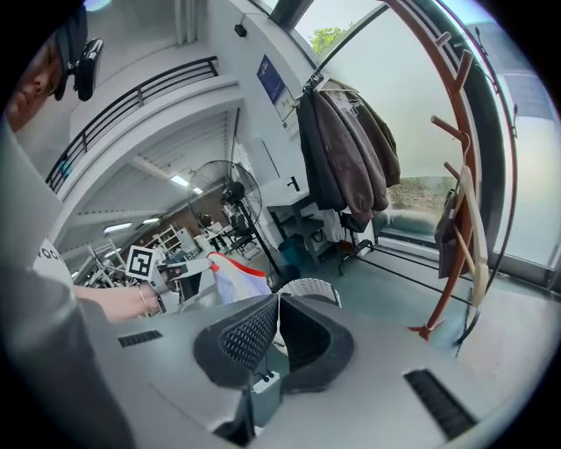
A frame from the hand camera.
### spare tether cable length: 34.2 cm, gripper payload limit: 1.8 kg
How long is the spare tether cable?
34.2 cm

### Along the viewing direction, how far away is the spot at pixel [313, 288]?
~745 mm

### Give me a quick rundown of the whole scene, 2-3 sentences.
Fisheye view of a bright, white-walled indoor space with a gripper at the bottom and a person at the left edge. Dark garments hang from a rack by tall windows, with a wooden coat stand to the right. A large black fan stands in the middle, and a railed upper level curves across the upper left.

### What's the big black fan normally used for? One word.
Cooling

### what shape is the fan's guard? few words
Round, like a circular cage

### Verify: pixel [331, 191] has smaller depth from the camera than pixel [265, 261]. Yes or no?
Yes

